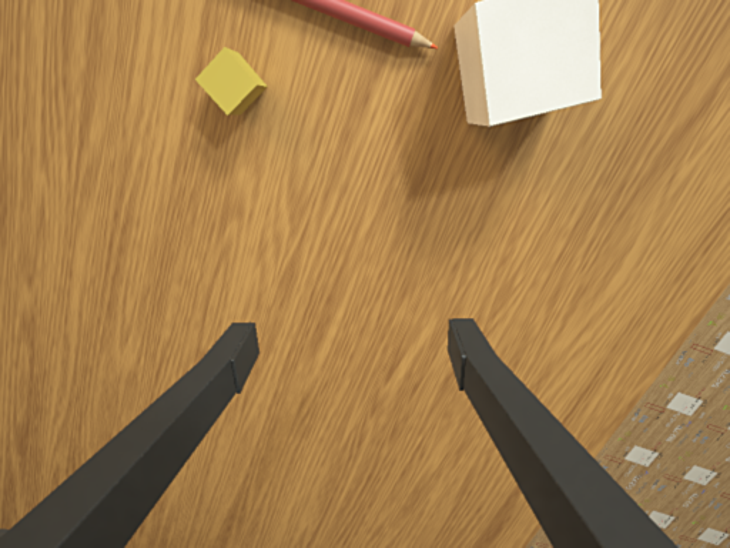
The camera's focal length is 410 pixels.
Estimate depth: the pen near (368, 22). 0.193 m
Checking: how far is the pen near (368, 22) from the cube near (231, 82)? 0.070 m
distance from camera to the cube near (231, 82)? 0.193 m
Work out whether point (561, 52) or point (9, 417) is the more distant one. point (9, 417)
what depth is point (322, 366) at 0.275 m
